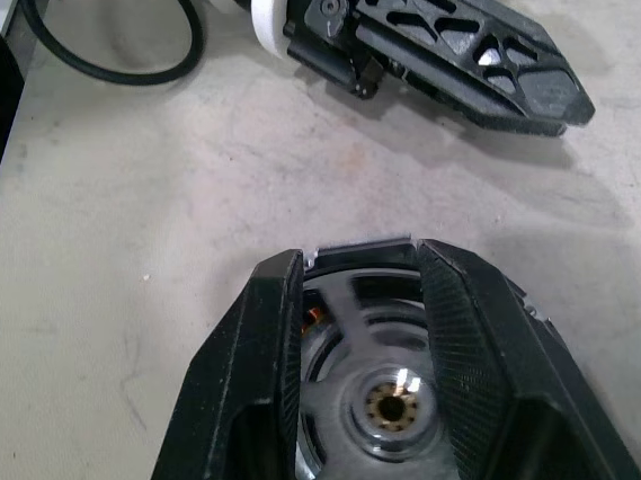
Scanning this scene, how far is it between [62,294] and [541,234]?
17.1 cm

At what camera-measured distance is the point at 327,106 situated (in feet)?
0.621

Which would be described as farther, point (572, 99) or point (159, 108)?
point (159, 108)

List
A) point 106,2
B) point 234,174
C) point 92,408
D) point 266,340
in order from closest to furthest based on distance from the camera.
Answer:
point 266,340 < point 92,408 < point 234,174 < point 106,2

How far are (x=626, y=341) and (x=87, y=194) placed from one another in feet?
0.650

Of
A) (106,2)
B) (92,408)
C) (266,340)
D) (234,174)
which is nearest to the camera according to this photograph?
(266,340)

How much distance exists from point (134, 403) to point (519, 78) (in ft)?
0.536

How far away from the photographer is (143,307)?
15.1 centimetres

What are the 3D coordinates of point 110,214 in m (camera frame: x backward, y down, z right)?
(-0.169, -0.010, -0.080)

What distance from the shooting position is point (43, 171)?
0.180 metres

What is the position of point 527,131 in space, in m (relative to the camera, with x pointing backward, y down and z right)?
(-0.162, -0.040, 0.077)

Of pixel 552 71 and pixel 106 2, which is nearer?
pixel 552 71

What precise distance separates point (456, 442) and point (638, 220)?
133 millimetres

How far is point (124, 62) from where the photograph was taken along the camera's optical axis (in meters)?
0.205

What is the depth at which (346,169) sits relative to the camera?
176mm

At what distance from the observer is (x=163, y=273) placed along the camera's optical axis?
0.514ft

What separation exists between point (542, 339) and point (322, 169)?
0.123 meters

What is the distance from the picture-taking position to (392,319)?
0.109 meters

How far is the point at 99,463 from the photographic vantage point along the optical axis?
0.423 ft

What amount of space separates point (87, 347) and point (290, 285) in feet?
0.327

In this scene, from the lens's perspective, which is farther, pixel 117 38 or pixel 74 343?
pixel 117 38

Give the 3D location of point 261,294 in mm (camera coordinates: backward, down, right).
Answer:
(-76, 9, -10)

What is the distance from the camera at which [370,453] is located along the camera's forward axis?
3.74 inches
